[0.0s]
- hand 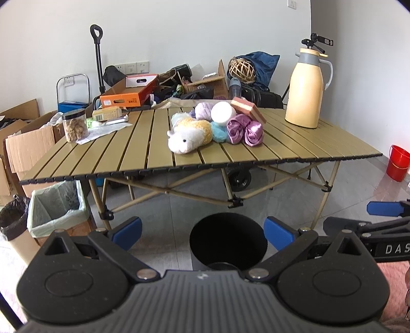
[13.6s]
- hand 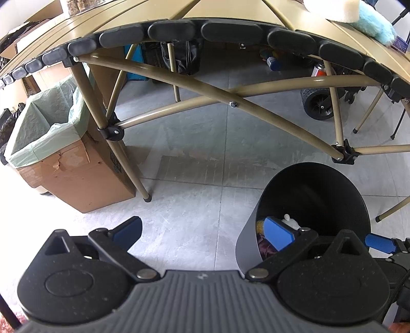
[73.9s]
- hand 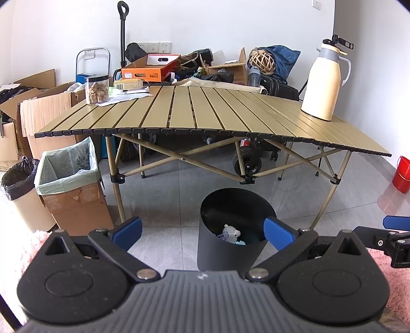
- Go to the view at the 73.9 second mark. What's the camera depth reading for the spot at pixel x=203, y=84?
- roughly 86.1 cm
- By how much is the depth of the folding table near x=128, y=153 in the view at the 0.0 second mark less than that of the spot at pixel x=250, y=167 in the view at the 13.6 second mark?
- 17.1 cm
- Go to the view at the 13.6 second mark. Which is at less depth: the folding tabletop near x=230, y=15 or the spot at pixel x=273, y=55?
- the folding tabletop near x=230, y=15
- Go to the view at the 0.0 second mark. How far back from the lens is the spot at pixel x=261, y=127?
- roughly 43.6 cm
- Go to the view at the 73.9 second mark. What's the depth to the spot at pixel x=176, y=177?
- roughly 107.5 cm
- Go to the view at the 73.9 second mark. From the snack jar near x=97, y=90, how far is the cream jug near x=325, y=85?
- roughly 81.9 cm
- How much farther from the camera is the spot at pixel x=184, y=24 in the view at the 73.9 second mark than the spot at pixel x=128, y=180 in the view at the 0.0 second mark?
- 61.0 cm
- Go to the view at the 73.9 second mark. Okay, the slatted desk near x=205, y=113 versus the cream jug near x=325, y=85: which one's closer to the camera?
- the slatted desk
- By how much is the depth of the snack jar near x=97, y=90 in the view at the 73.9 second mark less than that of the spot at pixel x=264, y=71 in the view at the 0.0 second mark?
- 64.2 cm
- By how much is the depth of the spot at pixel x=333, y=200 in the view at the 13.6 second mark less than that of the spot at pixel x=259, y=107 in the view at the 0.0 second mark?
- 60.1 cm
